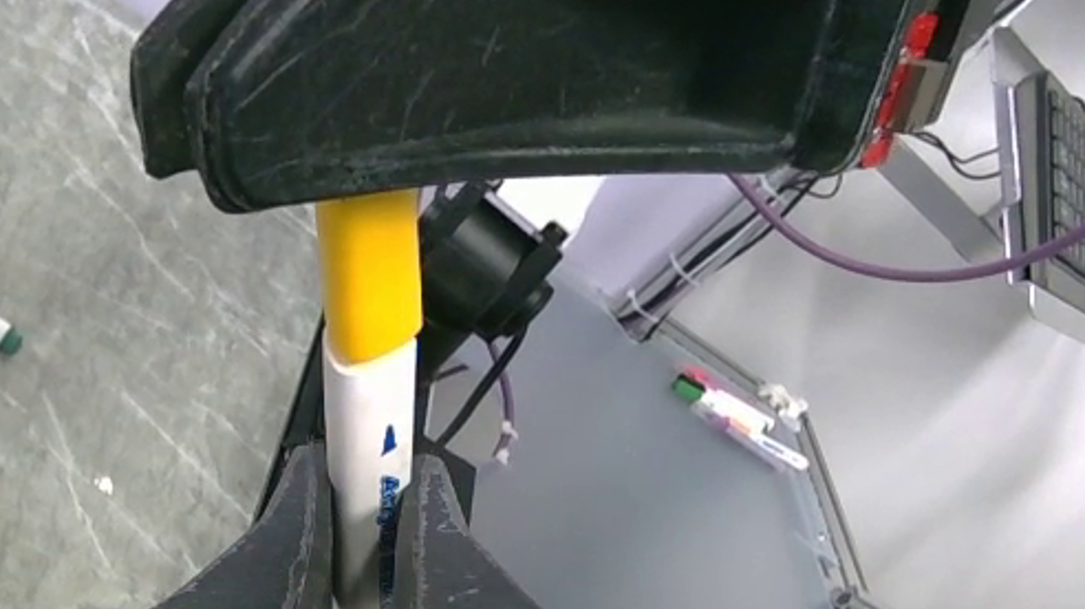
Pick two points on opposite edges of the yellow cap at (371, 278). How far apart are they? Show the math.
True size: about 1.2 cm
Edge pixels: (324, 282), (420, 274)
Size in the image = sqrt((420 - 324)^2 + (282 - 274)^2) = 96 px
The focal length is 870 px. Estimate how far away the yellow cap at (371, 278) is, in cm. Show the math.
Distance = focal length * true size / size in the image = 870 * 1.2 / 96 = 10.9 cm
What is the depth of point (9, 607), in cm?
34.0
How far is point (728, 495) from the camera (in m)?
0.752
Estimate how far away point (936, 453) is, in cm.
106.6
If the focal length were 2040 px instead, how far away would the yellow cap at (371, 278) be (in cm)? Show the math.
Distance = focal length * true size / size in the image = 2040 * 1.2 / 96 = 25.5 cm
